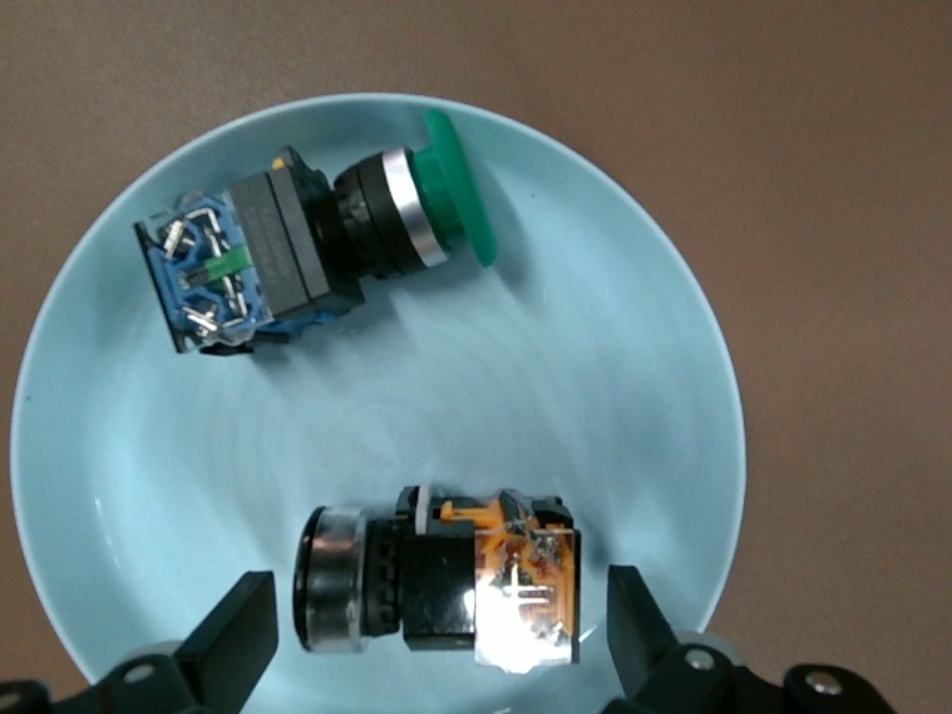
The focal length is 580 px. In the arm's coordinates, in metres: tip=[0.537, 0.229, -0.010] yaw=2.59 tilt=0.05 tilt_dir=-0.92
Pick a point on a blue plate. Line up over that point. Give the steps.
Blue plate: at (655, 269)
Going straight down, the gripper lands at: (444, 581)
Gap right in the image ≈ 0.056 m
Gap up in the image ≈ 0.086 m
Image right, in the arm's axes = (cos(yaw), sin(yaw)) = (cos(2.59), sin(2.59)) = (-0.852, 0.524)
Image up, in the arm's axes = (-sin(yaw), cos(yaw)) = (-0.524, -0.852)
Move = gap right * image right + gap up * image up = 0.056 * (-0.852, 0.524) + 0.086 * (-0.524, -0.852) = (-0.093, -0.044) m
New position = tip + move = (0.537, 0.229) + (-0.093, -0.044) = (0.444, 0.185) m
Distance to move = sqrt((-0.093)^2 + (-0.044)^2) = 0.103 m
Lined up already (within 0.02 m)? 0.103 >= 0.02, so no
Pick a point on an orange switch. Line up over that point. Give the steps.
Orange switch: at (439, 583)
Going straight down, the gripper lands at: (444, 581)
Gap right in the image ≈ 0.002 m
Gap up in the image ≈ 0.013 m
Image right, in the arm's axes = (cos(yaw), sin(yaw)) = (cos(2.59), sin(2.59)) = (-0.852, 0.524)
Image up, in the arm's axes = (-sin(yaw), cos(yaw)) = (-0.524, -0.852)
Move = gap right * image right + gap up * image up = 0.002 * (-0.852, 0.524) + 0.013 * (-0.524, -0.852) = (-0.009, -0.010) m
New position = tip + move = (0.537, 0.229) + (-0.009, -0.010) = (0.528, 0.219) m
Distance to move = sqrt((-0.009)^2 + (-0.010)^2) = 0.013 m
Lined up already (within 0.02 m)? 0.013 < 0.02, so yes
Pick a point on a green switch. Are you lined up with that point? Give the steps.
Green switch: at (305, 247)
Going straight down, the gripper lands at: (444, 581)
Gap right in the image ≈ -0.026 m
Gap up in the image ≈ 0.092 m
Image right, in the arm's axes = (cos(yaw), sin(yaw)) = (cos(2.59), sin(2.59)) = (-0.852, 0.524)
Image up, in the arm's axes = (-sin(yaw), cos(yaw)) = (-0.524, -0.852)
Move = gap right * image right + gap up * image up = -0.026 * (-0.852, 0.524) + 0.092 * (-0.524, -0.852) = (-0.026, -0.092) m
New position = tip + move = (0.537, 0.229) + (-0.026, -0.092) = (0.511, 0.137) m
Distance to move = sqrt((-0.026)^2 + (-0.092)^2) = 0.096 m
Lined up (within 0.02 m)? 0.096 >= 0.02, so no
